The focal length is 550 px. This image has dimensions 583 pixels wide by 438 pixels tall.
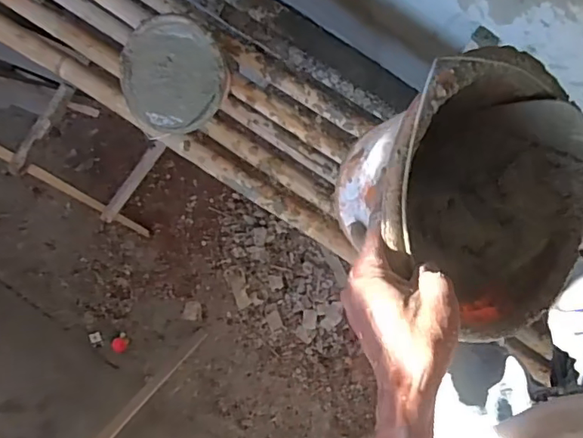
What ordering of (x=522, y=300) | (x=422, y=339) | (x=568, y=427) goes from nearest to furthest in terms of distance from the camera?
(x=422, y=339) < (x=568, y=427) < (x=522, y=300)

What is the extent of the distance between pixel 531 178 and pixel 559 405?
22.5 cm

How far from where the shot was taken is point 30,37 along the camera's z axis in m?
1.65

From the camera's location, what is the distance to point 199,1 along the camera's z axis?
60.22 inches

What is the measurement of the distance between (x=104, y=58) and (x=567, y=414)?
155.3 cm

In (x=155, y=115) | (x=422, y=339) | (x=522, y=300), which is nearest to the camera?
(x=422, y=339)

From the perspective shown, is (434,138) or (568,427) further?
(434,138)

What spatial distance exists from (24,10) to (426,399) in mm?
1675

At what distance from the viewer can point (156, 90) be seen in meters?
1.39

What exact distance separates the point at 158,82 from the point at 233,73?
20.6 cm

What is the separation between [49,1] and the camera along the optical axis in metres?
1.63

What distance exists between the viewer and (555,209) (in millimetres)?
536

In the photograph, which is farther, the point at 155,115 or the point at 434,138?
the point at 155,115

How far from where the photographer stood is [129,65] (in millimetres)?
1391

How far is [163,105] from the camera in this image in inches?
54.87

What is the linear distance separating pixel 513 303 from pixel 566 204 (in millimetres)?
115

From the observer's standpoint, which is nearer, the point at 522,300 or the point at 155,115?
the point at 522,300

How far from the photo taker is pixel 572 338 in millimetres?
618

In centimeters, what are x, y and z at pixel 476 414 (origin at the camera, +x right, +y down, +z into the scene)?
(18.6, 19.5, 52.2)

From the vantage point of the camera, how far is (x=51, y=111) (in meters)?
2.64

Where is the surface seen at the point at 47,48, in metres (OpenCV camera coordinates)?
(-0.673, -0.477, 1.656)

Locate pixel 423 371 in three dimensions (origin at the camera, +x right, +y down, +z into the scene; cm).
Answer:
(9.1, 10.4, 36.1)
